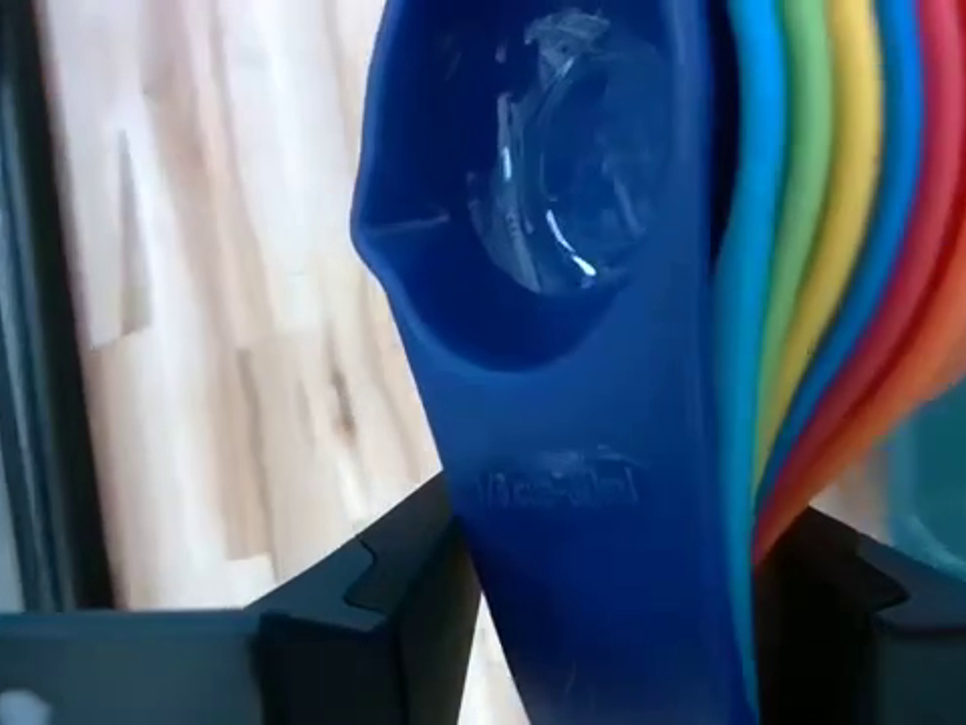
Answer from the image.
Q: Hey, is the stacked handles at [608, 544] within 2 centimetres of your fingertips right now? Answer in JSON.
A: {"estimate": false}
